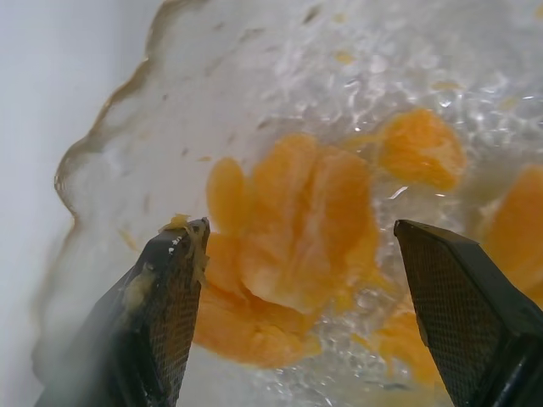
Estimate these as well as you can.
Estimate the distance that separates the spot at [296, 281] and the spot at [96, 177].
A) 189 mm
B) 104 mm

B

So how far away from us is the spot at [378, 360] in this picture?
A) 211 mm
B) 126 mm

B

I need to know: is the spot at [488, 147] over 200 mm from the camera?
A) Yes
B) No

B

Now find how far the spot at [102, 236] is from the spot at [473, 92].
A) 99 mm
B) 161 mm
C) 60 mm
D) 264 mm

B

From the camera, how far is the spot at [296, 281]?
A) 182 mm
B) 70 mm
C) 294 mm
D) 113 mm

D

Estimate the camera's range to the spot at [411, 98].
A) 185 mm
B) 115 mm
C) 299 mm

B

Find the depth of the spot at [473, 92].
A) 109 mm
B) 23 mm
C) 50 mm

A

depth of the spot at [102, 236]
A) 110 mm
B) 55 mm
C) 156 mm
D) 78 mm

C

